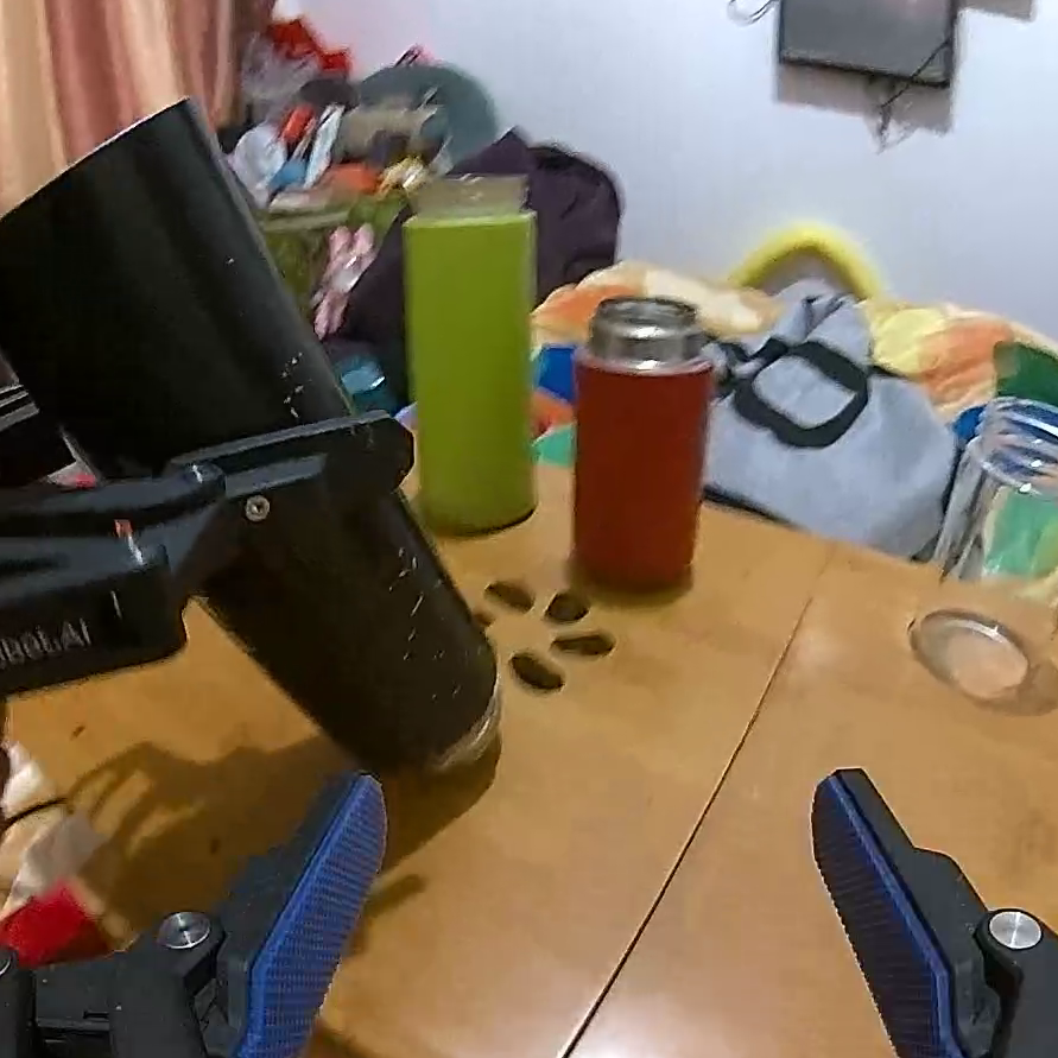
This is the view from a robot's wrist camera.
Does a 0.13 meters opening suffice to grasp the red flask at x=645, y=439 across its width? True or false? true
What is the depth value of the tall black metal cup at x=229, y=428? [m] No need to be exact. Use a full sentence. In camera coordinates, the tall black metal cup at x=229, y=428 has a depth of 0.13 meters.
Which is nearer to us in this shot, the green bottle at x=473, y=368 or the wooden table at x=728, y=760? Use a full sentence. Weighing the green bottle at x=473, y=368 against the wooden table at x=728, y=760 for camera distance, the nearer is the wooden table.
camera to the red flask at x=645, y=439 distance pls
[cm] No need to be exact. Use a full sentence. The z-distance from the camera to the red flask at x=645, y=439 is 30 centimeters.
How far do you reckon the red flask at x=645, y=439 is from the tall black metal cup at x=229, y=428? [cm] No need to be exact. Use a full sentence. The distance from the red flask at x=645, y=439 to the tall black metal cup at x=229, y=428 is 20 centimeters.
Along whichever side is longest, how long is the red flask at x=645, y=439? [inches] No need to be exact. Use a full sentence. The longest visible dimension of the red flask at x=645, y=439 is 5 inches.
